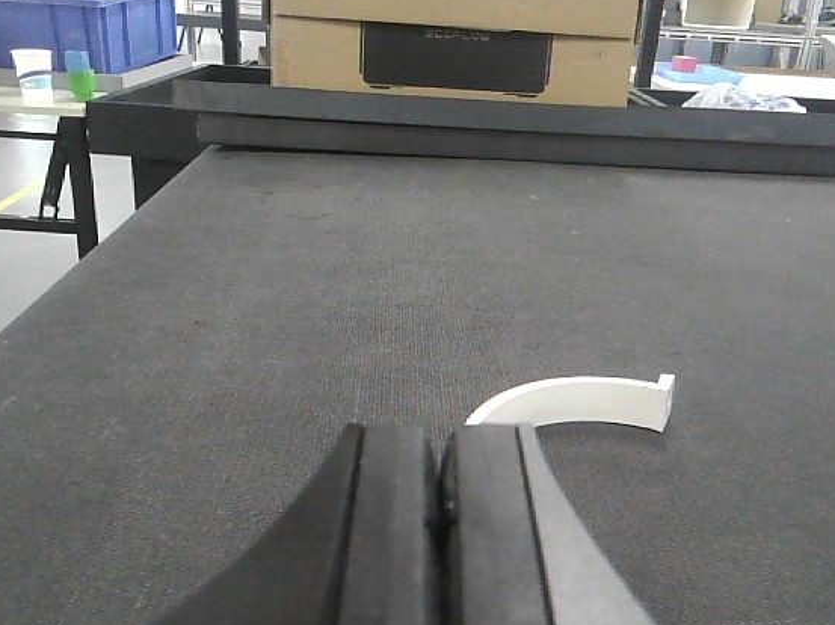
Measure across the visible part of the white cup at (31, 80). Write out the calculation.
Physical size ≈ 9.1 cm
Endpoints: (31, 49), (31, 101)
Size in pixels = 101 - 49 = 52 px
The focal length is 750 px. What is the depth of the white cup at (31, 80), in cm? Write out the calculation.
Depth = focal length × physical size / size in pixels = 750 × 9.1 / 52 = 131.2 cm
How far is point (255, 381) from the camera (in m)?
0.425
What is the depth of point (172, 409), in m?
0.393
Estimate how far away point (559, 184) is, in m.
0.860
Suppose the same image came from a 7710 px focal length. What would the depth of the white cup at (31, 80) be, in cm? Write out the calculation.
Depth = focal length × physical size / size in pixels = 7710 × 9.1 / 52 = 1349.2 cm
